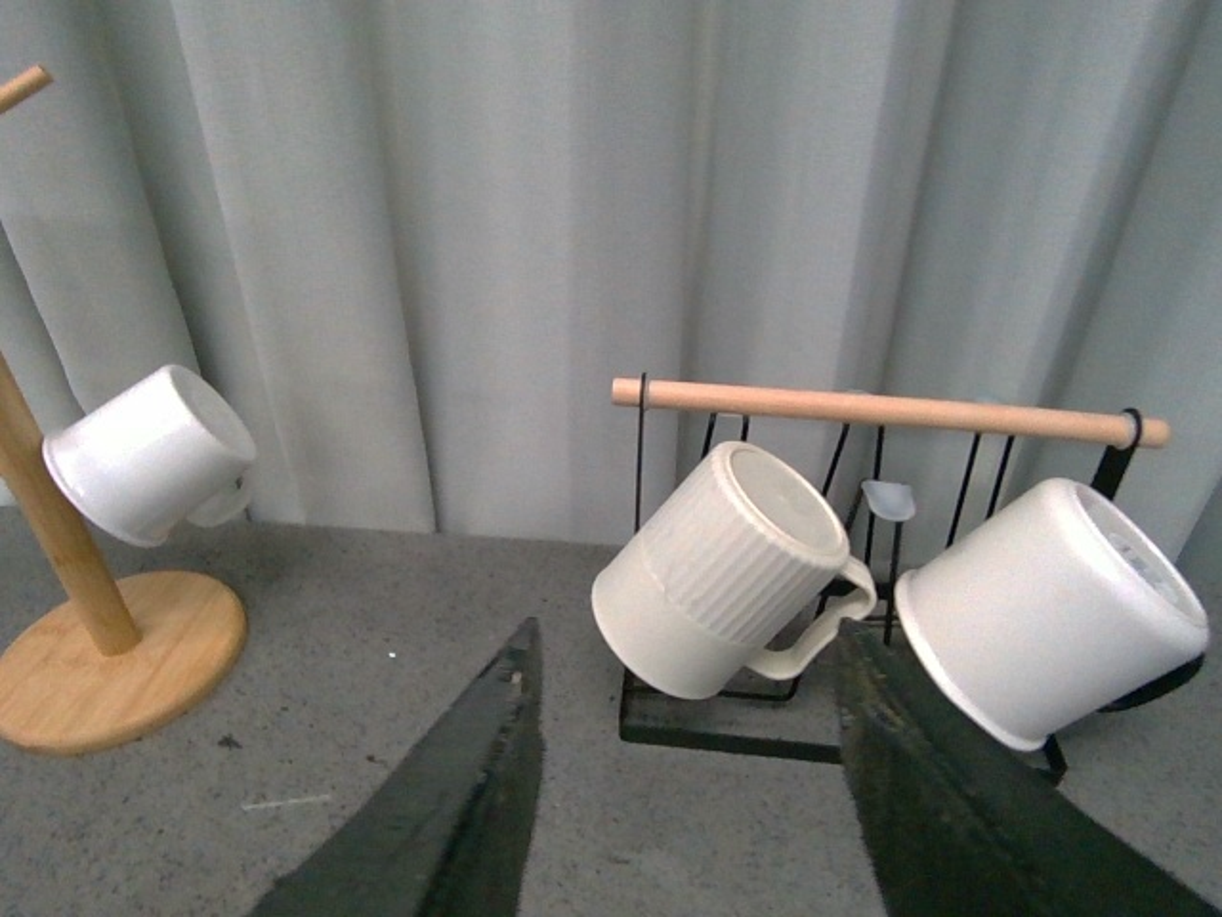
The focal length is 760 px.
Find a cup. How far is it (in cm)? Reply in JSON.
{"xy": [745, 543], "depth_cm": 30.3}
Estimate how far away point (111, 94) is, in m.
0.403
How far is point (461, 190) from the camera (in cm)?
41.7
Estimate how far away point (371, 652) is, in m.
0.452
